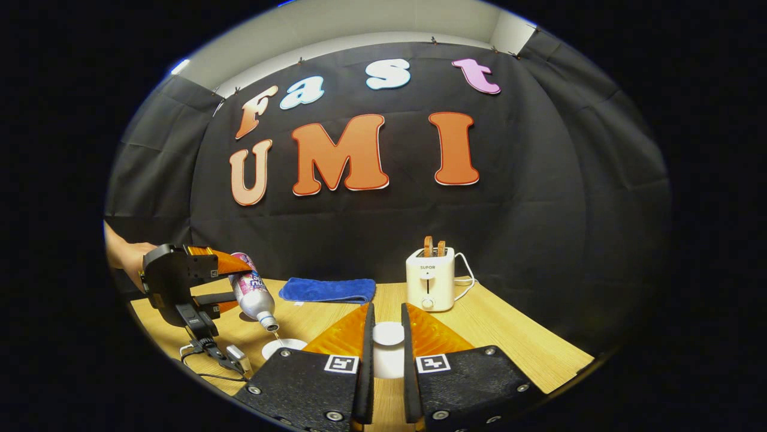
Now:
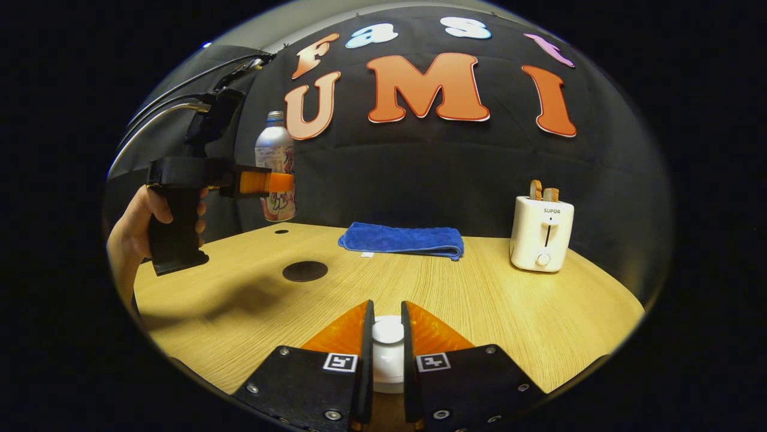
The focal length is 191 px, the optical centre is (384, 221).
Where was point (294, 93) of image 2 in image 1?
[237, 156]
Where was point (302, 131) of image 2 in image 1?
[244, 197]
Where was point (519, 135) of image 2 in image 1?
[418, 195]
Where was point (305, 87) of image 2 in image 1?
[245, 152]
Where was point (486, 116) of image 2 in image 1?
[386, 183]
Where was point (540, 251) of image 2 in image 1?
[424, 297]
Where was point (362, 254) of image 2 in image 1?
[294, 303]
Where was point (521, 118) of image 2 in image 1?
[420, 177]
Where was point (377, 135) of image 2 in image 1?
[301, 206]
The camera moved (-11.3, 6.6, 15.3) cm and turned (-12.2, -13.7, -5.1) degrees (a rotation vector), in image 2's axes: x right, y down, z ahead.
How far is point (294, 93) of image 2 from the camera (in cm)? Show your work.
Match in image 1: (237, 156)
Lens distortion: too large to triangulate
Estimated depth ≈ 55.9 cm
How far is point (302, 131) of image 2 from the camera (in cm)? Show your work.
Match in image 1: (244, 197)
Lens distortion: too large to triangulate
Estimated depth ≈ 59.7 cm
